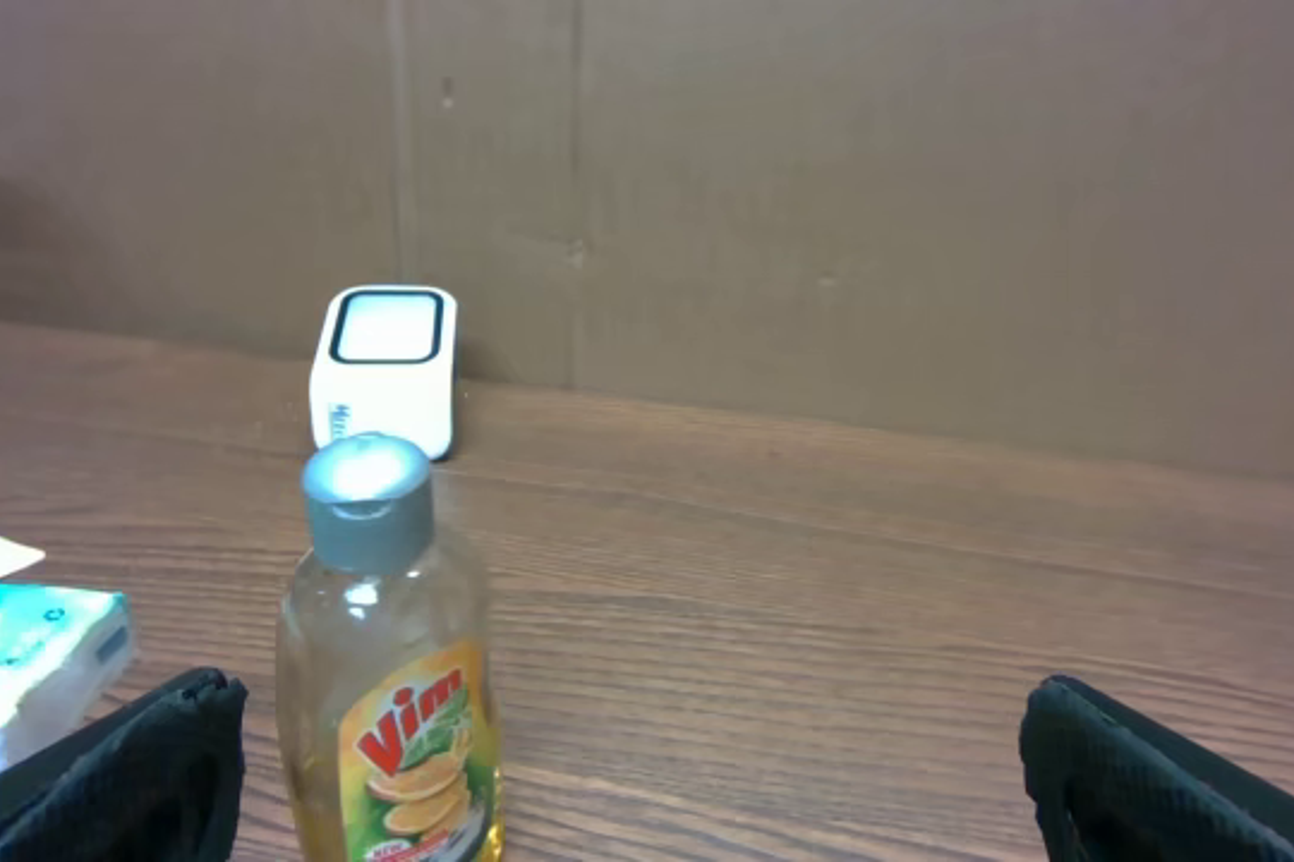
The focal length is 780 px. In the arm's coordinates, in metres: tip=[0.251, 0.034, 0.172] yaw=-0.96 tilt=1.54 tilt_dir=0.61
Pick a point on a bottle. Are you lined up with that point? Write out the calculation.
Bottle: at (384, 702)
Where the gripper would land if lowered vertically: below the image
Error right in the image ≈ -0.067 m
Error up in the image ≈ 0.080 m
Image right, in the arm's axes = (cos(yaw), sin(yaw)) = (cos(-0.96), sin(-0.96)) = (0.574, -0.819)
Image up, in the arm's axes = (-sin(yaw), cos(yaw)) = (0.819, 0.574)
Move = error right * image right + error up * image up = -0.067 * (0.574, -0.819) + 0.080 * (0.819, 0.574) = (0.027, 0.101) m
Target = tip + move = (0.251, 0.034) + (0.027, 0.101) = (0.278, 0.135) m
Distance to move = sqrt(0.027^2 + 0.101^2) = 0.105 m
Lined up (within 0.02 m)? 0.105 >= 0.02, so no
